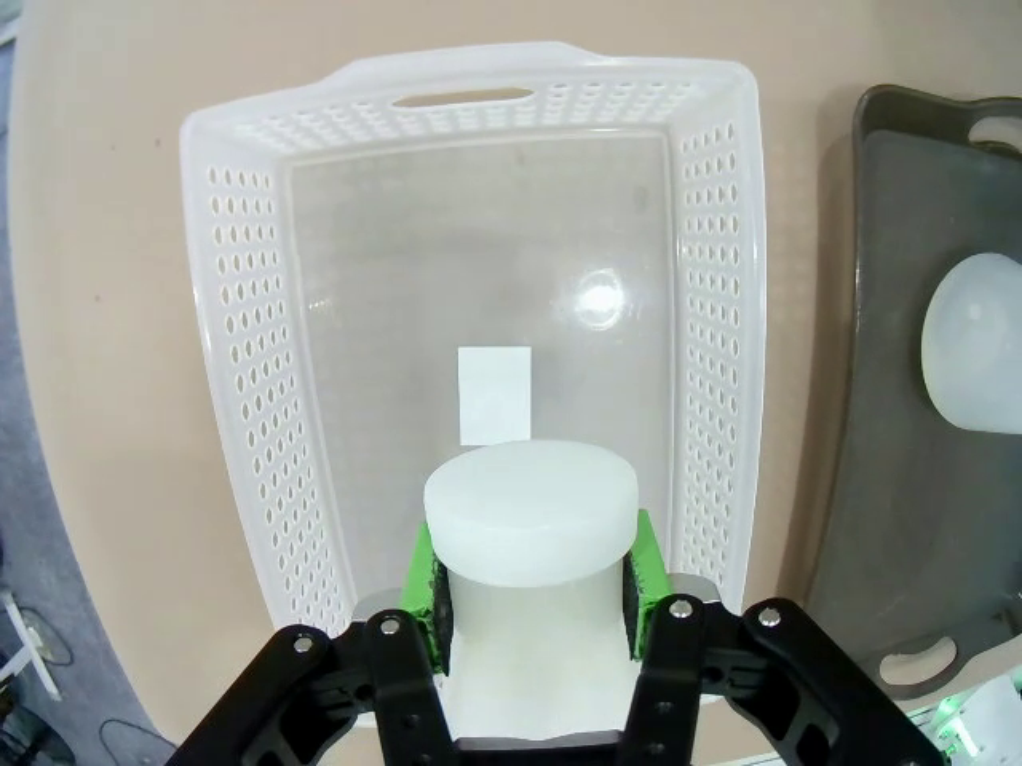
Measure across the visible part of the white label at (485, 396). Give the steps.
True size ≈ 3.4 cm
Endpoints: (459, 396), (530, 396)
Size in pixels = 530 − 459 = 71 px
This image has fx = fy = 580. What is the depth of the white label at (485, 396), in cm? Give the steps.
Distance from the camera = focal length × true size / size in pixels = 580 × 3.4 / 71 = 27.8 cm
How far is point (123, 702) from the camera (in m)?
1.420
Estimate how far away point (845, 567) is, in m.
0.311
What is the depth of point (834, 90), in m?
0.235
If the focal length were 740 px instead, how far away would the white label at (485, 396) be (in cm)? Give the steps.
Distance from the camera = focal length × true size / size in pixels = 740 × 3.4 / 71 = 35.4 cm
